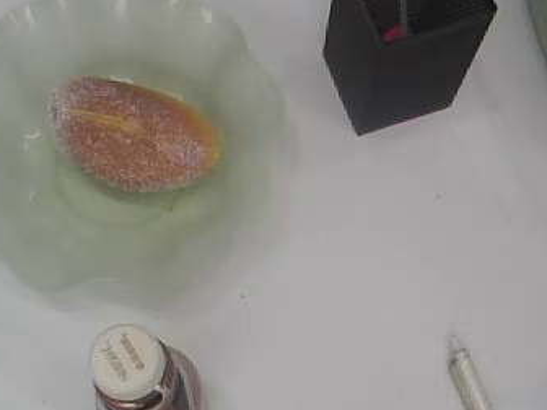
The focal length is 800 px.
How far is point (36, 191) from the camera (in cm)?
54.0
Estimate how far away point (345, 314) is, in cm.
52.0
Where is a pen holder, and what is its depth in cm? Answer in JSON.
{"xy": [398, 80], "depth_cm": 50.2}
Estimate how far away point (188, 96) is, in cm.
56.1
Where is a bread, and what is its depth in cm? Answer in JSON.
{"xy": [137, 139], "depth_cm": 49.3}
